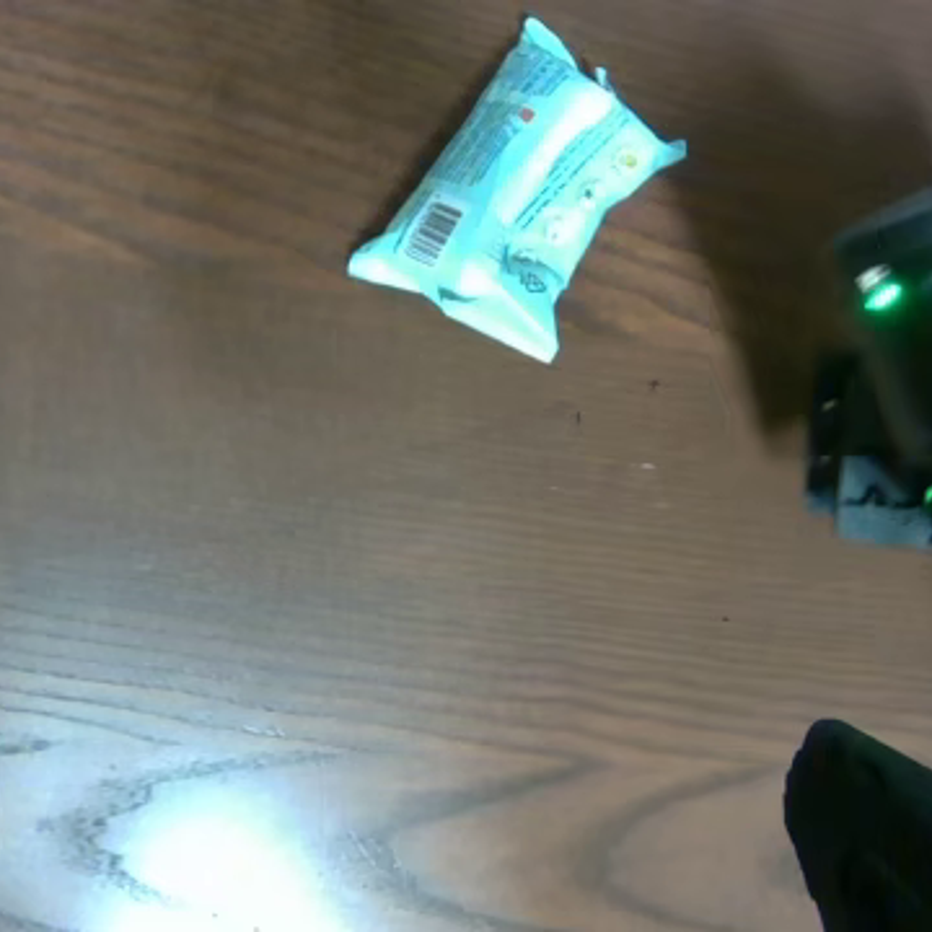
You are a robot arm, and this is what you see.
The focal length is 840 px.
**Question:** Verify: TCP axis passes within 30 millimetres of the teal packet at column 552, row 154.
**Answer:** no

**Question:** What is the vertical displacement of the barcode at column 443, row 216 from the gripper axis in the tool frame? (in mm)
**Answer:** The barcode at column 443, row 216 is 19 millimetres up.

**Question:** what's the forward distance to the barcode at column 443, row 216 from the fingertips along the gripper's pointing direction
(in mm)
**Answer:** 250 millimetres.

**Question:** In this picture, the barcode at column 443, row 216 is left of the gripper or right?
**Answer:** The answer is right.

